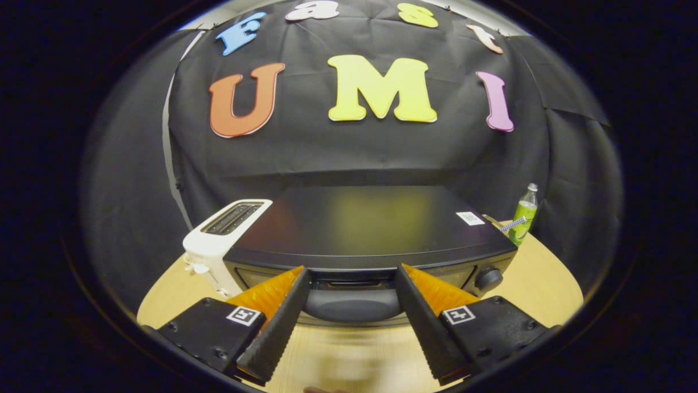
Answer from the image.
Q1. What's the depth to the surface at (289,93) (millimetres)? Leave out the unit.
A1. 460

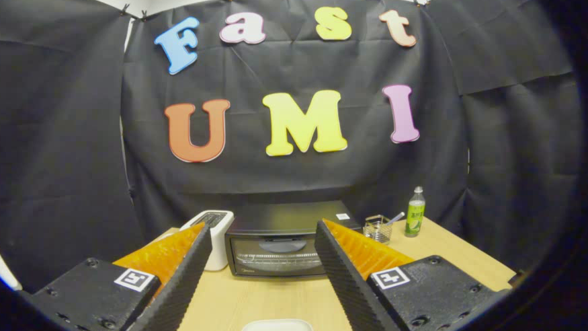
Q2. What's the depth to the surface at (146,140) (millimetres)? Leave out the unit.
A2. 820

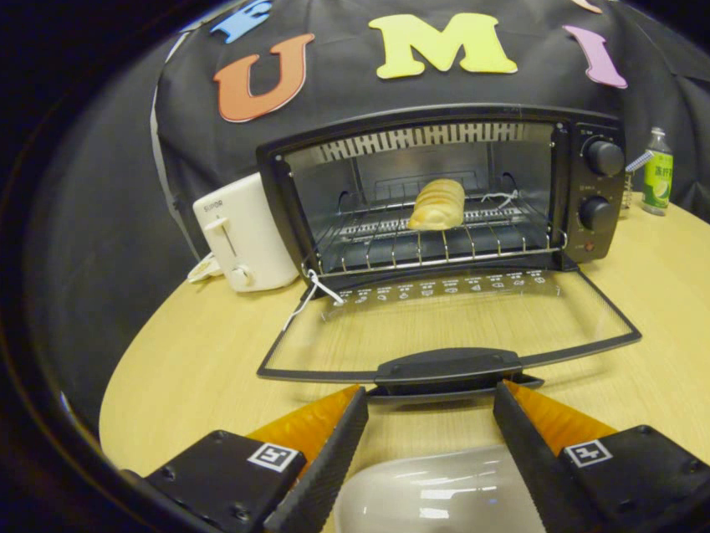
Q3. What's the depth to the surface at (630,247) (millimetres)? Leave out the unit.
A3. 193

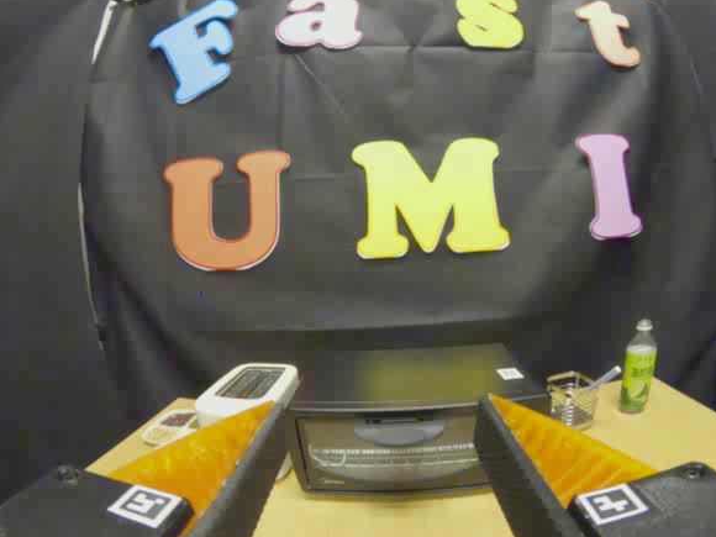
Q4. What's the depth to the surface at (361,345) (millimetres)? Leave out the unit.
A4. 847

